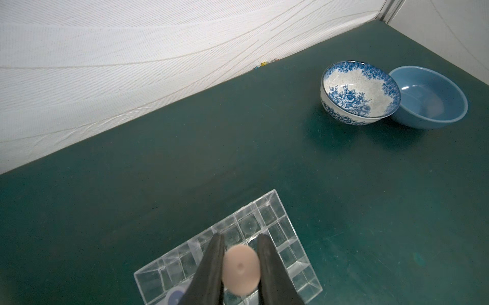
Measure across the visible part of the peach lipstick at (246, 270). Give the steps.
True size ≈ 1.5 cm
Opposite edges: (223, 270), (260, 271)
Apparent size = sqrt((260 - 223)^2 + (271 - 270)^2) = 37 px
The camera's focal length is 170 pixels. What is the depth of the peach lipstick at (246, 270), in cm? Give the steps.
Depth = focal length * true size / apparent size = 170 * 1.5 / 37 = 6.9 cm
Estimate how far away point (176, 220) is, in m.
0.227
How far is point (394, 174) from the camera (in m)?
0.256
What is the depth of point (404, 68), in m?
0.297
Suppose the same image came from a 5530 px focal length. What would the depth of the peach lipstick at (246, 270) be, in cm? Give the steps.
Depth = focal length * true size / apparent size = 5530 * 1.5 / 37 = 224.2 cm
